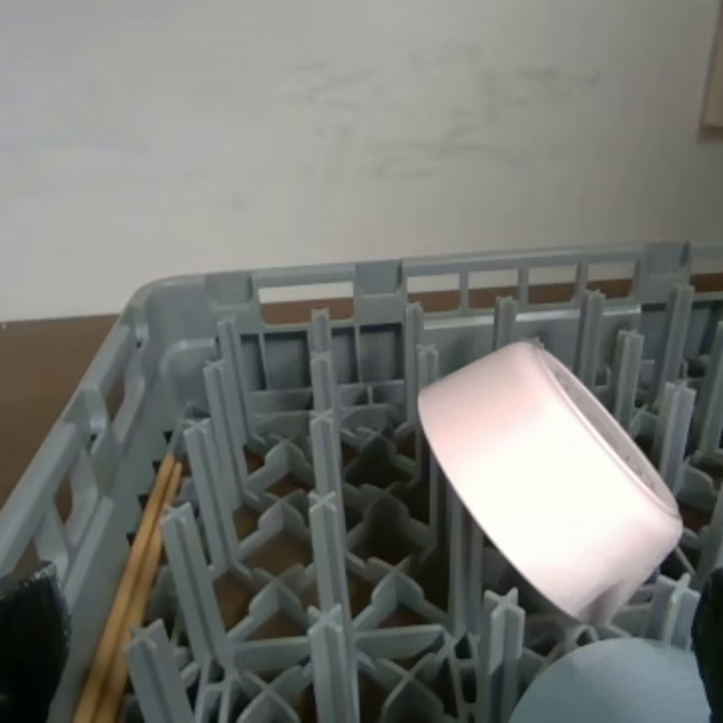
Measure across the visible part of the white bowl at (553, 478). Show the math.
Physical size ≈ 10.1 cm
Edge pixels: (458, 370), (642, 583)
Size in pixels = √((642 - 458)² + (583 - 370)²) = 281 px
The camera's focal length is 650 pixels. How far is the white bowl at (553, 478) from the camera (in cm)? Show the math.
Distance from the camera = focal length · physical size / size in pixels = 650 · 10.1 / 281 = 23.4 cm
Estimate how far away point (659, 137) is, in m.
0.59
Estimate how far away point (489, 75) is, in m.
0.55
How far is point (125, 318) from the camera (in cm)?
36.7
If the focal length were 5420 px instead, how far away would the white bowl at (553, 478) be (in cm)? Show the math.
Distance from the camera = focal length · physical size / size in pixels = 5420 · 10.1 / 281 = 194.8 cm
